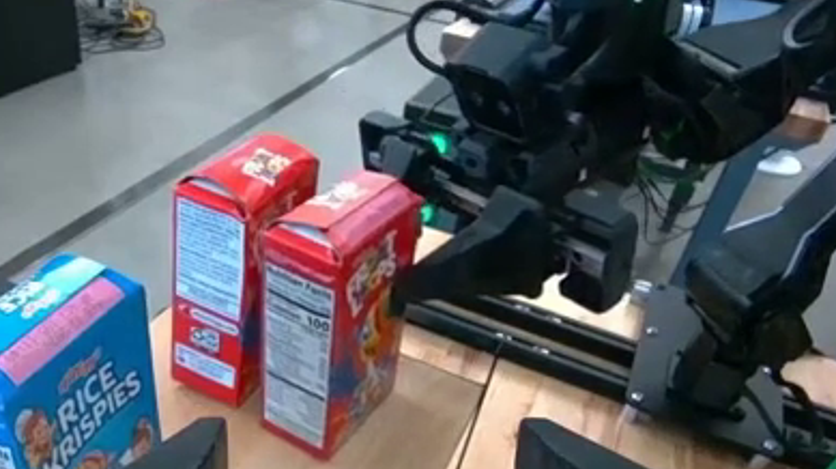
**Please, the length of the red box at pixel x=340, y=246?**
135 millimeters

